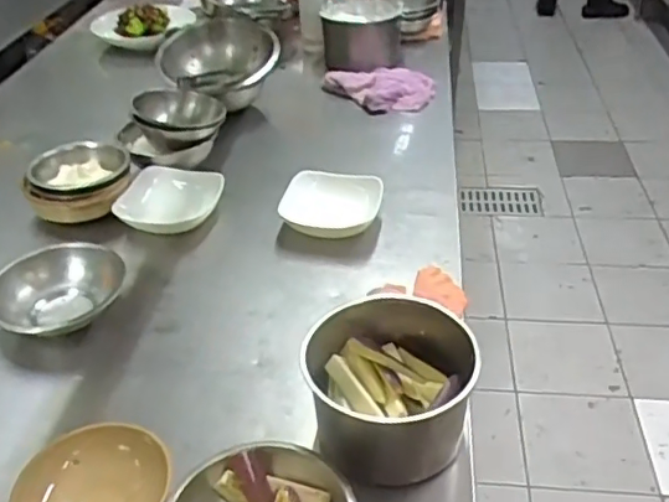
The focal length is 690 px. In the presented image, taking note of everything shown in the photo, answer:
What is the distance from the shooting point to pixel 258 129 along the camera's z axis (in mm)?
1368

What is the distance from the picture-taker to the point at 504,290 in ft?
7.041

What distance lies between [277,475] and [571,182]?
2.228 metres

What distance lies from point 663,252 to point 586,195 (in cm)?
39.6

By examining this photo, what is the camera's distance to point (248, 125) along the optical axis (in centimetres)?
138.4

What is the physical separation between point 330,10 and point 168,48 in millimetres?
484

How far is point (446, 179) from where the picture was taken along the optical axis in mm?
1206

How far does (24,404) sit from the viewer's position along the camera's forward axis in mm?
829

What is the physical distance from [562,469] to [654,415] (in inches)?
12.44

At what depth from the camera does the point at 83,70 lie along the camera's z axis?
5.710 ft

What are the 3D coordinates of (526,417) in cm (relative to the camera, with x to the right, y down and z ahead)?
(48.9, 42.3, 175.4)

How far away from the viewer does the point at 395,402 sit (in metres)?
0.719

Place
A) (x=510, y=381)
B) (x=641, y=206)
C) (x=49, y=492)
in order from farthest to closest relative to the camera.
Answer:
(x=641, y=206) > (x=510, y=381) > (x=49, y=492)

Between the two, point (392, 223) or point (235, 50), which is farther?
point (235, 50)

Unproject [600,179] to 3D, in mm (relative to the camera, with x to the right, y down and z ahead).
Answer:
(1041, -282, 2707)

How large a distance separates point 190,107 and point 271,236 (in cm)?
33.1

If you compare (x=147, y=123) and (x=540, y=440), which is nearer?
(x=147, y=123)

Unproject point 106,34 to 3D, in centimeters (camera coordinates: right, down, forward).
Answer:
(-59.9, -57.0, 182.9)

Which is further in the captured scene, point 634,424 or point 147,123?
point 634,424

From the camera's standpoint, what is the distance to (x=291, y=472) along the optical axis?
685 millimetres

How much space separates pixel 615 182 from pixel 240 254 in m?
2.082

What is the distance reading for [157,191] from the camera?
1.120 meters

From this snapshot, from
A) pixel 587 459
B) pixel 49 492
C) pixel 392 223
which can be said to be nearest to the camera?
pixel 49 492
